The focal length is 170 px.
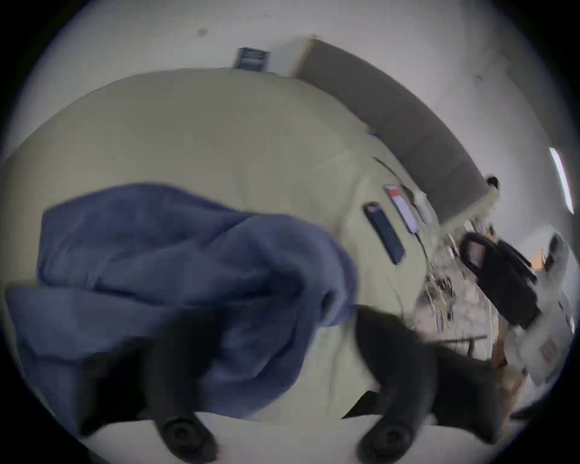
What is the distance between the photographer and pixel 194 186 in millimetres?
197

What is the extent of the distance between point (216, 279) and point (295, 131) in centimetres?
37.4

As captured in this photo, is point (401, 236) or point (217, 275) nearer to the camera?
point (217, 275)

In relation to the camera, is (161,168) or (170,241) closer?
(170,241)

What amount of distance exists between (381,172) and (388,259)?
0.313 metres

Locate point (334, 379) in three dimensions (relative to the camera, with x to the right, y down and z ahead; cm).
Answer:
(5.8, 19.0, 16.3)

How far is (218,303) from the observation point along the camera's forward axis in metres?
0.111

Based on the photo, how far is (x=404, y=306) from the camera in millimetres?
280

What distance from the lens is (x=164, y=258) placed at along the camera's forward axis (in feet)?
0.351

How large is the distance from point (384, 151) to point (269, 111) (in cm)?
46.7

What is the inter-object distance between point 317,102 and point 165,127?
0.576 metres

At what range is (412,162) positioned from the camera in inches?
21.11

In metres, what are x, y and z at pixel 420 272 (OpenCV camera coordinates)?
(0.351, 0.106, 0.366)

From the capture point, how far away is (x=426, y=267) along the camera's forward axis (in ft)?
1.290

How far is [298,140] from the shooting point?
13.56 inches

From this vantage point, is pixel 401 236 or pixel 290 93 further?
pixel 290 93

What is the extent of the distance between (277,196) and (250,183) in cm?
4.4

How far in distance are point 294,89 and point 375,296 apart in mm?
776

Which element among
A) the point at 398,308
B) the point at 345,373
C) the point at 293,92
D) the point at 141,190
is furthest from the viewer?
the point at 293,92

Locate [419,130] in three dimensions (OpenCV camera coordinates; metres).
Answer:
(0.503, -0.397, 0.461)

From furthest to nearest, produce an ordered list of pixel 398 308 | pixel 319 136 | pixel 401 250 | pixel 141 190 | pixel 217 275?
pixel 319 136
pixel 401 250
pixel 398 308
pixel 141 190
pixel 217 275

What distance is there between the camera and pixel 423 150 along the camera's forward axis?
1.583ft

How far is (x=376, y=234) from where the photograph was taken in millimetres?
327
